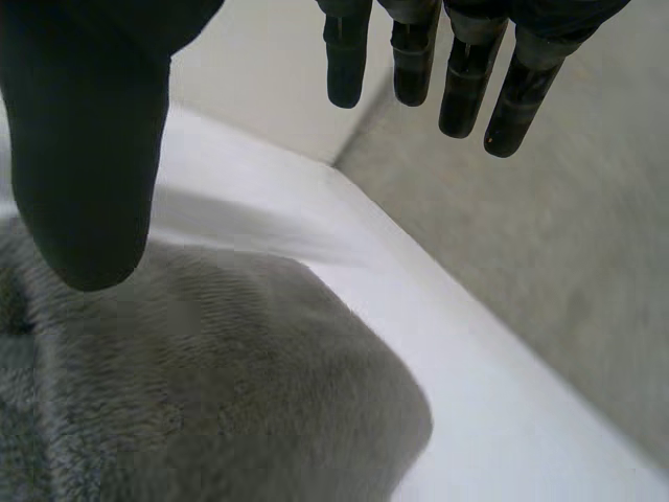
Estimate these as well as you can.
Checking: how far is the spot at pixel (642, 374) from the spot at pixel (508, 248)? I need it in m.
0.260

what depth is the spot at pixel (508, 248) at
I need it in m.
0.713

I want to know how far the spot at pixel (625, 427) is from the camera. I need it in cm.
57.4

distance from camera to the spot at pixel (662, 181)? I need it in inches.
22.8

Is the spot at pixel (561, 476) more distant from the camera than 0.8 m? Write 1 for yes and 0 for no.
0

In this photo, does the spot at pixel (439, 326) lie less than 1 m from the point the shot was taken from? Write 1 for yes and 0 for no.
1

